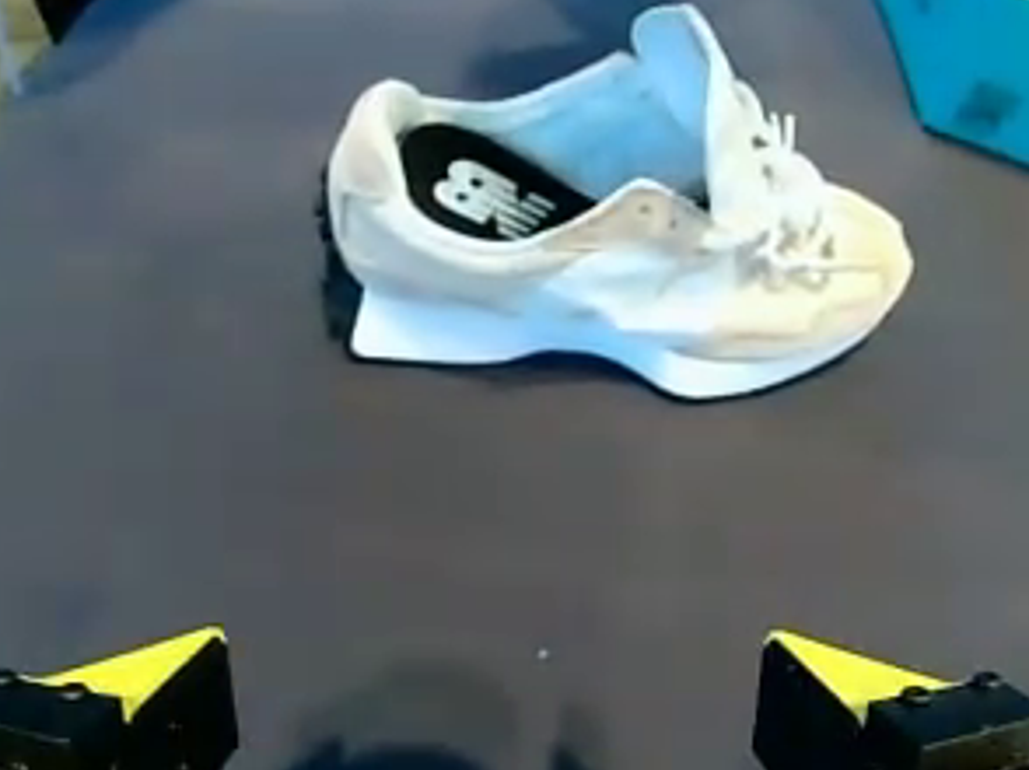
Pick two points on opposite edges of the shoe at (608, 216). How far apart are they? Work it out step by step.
Real size ≈ 14.3 cm
Opposite edges: (571, 79), (653, 383)
Size in the image = √((653 − 571)² + (383 − 79)²) = 315 px
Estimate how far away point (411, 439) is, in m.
0.330
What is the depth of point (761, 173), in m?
0.275
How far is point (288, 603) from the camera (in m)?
0.293
